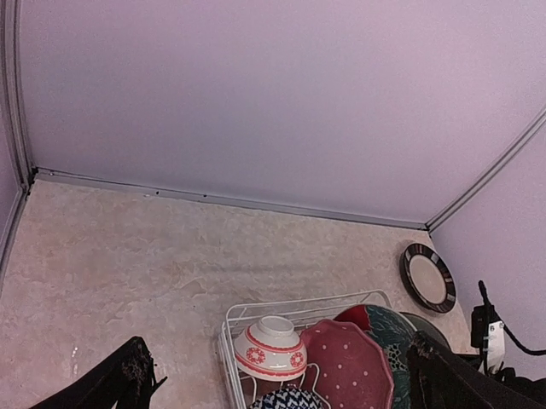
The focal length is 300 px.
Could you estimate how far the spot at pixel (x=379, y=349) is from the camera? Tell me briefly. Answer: Roughly 329 millimetres from the viewpoint.
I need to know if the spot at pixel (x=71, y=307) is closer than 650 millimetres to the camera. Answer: yes
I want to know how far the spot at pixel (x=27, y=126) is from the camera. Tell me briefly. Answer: About 409 millimetres from the camera.
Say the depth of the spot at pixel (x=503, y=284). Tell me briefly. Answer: Approximately 708 millimetres.
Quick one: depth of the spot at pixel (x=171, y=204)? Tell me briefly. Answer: 576 millimetres or so.
